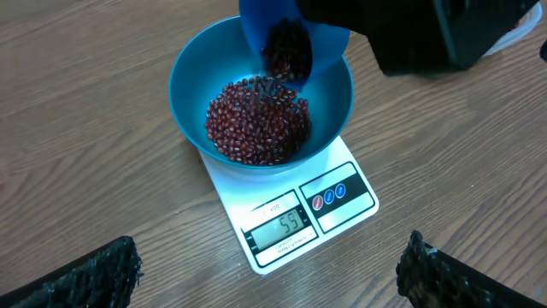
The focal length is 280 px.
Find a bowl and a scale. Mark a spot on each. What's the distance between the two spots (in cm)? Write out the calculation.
Bowl: at (185, 94), depth ≈ 26.6 cm
Scale: at (291, 213), depth ≈ 28.8 cm
Gap in the image plane ≈ 15.7 cm
Depth gap = 28.8 − 26.6 = 2.2 cm
Total distance = √(gap in the image plane² + depth gap²) = √(15.7² + 2.2²) = 15.9 cm
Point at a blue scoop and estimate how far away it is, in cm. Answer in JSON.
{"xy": [294, 43], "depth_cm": 19.1}
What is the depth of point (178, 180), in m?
0.315
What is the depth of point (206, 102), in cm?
30.1
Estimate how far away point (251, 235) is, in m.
0.278
